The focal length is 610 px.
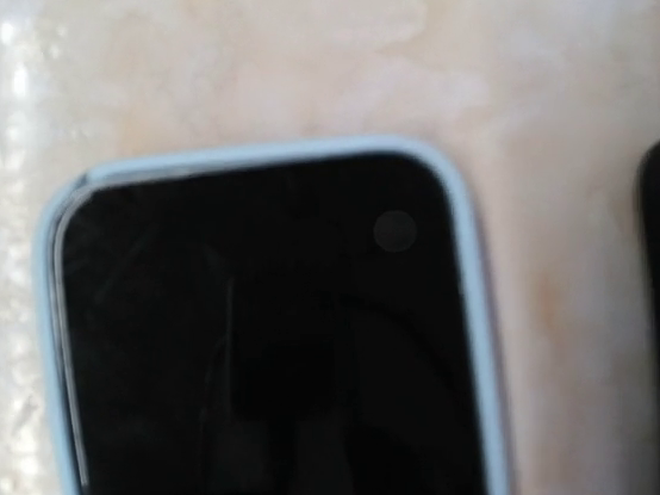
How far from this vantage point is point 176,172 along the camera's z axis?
10.3 cm

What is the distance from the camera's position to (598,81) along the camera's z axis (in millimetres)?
122

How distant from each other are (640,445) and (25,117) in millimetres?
143

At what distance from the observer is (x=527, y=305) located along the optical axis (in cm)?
11.7

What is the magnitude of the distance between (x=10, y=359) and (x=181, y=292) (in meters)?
0.04

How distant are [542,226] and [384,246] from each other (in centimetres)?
3.8

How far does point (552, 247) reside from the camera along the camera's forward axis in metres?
0.12

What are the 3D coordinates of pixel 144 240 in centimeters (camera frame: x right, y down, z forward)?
(-3.2, -0.1, 10.1)

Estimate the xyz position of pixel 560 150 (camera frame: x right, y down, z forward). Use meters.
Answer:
(0.048, -0.020, 0.120)

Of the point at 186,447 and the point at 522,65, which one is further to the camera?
the point at 522,65

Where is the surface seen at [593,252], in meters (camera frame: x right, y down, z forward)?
(0.054, 0.001, 0.119)

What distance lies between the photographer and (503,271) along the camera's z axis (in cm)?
11.7

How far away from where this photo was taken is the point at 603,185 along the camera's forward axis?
0.394 feet

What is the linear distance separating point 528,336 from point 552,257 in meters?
0.02

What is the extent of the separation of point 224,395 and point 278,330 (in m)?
0.01

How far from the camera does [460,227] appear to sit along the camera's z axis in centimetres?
10.8

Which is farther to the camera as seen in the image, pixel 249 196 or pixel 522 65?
pixel 522 65

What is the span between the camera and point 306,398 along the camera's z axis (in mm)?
102

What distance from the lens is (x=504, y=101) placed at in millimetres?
120

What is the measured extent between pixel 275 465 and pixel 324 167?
5.2 centimetres
